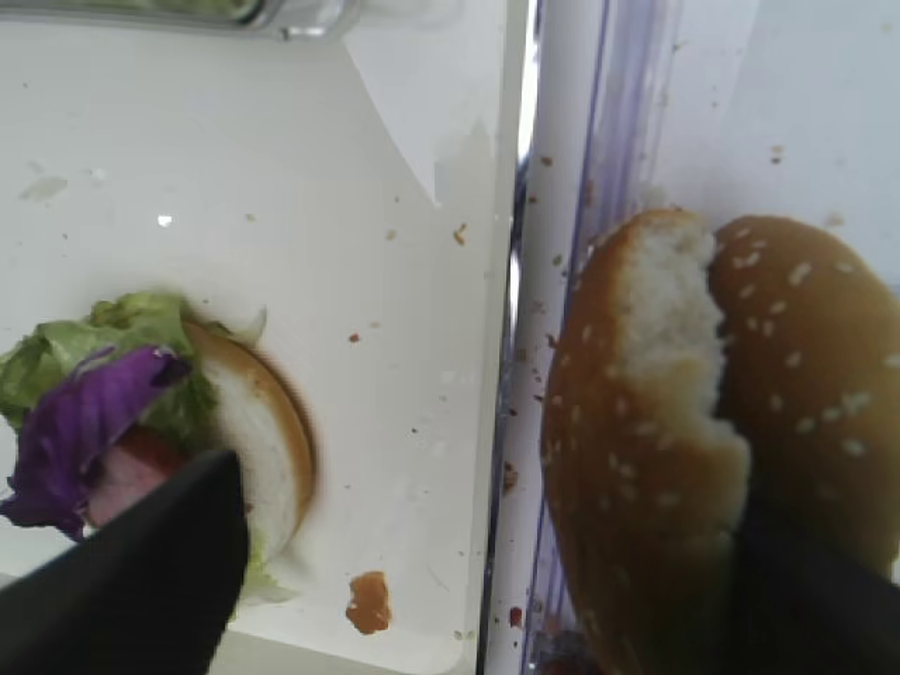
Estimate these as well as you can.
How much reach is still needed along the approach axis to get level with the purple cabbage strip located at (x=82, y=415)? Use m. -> Approx. 0.060 meters.
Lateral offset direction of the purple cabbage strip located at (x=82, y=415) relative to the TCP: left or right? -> Left.
